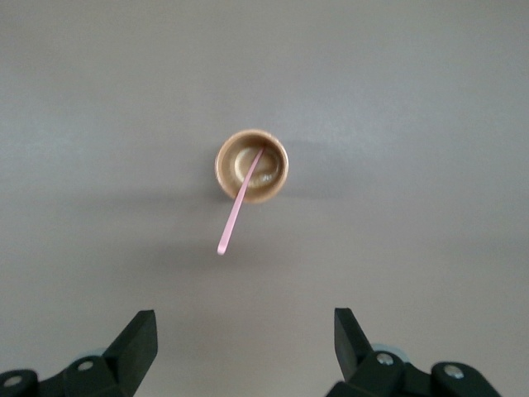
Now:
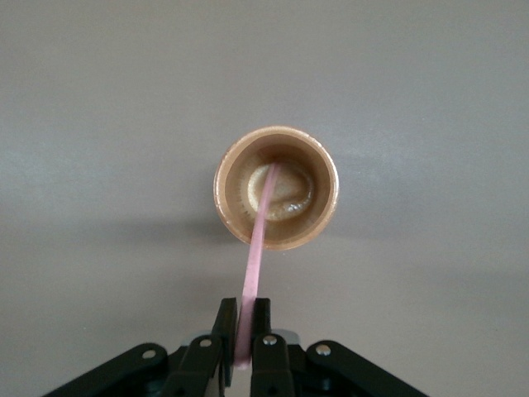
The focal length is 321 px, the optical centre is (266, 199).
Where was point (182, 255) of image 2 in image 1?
[189, 211]
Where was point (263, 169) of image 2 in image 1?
[245, 152]
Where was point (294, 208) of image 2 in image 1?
[267, 178]
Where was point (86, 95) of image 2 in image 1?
[116, 96]
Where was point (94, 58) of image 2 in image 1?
[121, 68]
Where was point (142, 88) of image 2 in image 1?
[157, 91]
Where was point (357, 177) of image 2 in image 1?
[310, 157]
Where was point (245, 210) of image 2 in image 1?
[233, 179]
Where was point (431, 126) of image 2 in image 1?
[362, 121]
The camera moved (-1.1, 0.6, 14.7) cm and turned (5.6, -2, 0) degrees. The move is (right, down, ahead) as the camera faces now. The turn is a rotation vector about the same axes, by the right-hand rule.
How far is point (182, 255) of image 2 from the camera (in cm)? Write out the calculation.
Match in image 1: (189, 211)
Lens distortion: small
Without the rotation = (189, 211) rotated by (-5.6, 2, 0) degrees = (200, 242)
Disparity in x = 200 - 182 = 18 px
Pixels from centre = 200 - 266 = -66 px
Depth = (focal length × move right - pixels from centre × move ahead) / disparity = (321 × (-1.1) - (-66) × 14.7) / 18 = (-353.1 - (-970.2)) / 18 = 617.1 / 18 = 34.3 cm
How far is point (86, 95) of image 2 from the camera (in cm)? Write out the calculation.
Match in image 1: (116, 96)
Lens distortion: small
Without the rotation = (116, 96) rotated by (-5.6, 2, 0) degrees = (133, 131)
Disparity in x = 133 - 86 = 47 px
Pixels from centre = 133 - 266 = -133 px
Depth = (focal length × move right - pixels from centre × move ahead) / disparity = (321 × (-1.1) - (-133) × 14.7) / 47 = (-353.1 - (-1955.1)) / 47 = 1602 / 47 = 34.1 cm
